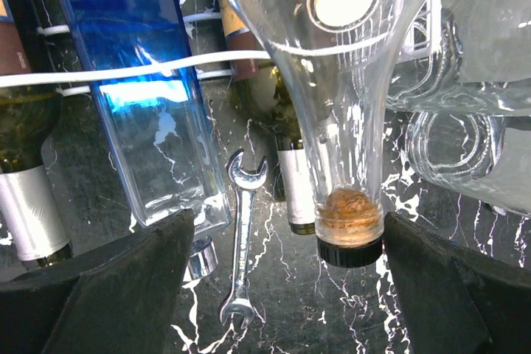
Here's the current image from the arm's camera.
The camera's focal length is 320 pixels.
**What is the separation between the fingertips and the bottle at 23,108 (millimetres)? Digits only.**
170

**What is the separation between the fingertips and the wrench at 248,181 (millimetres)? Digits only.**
138

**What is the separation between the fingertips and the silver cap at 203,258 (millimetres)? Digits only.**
113

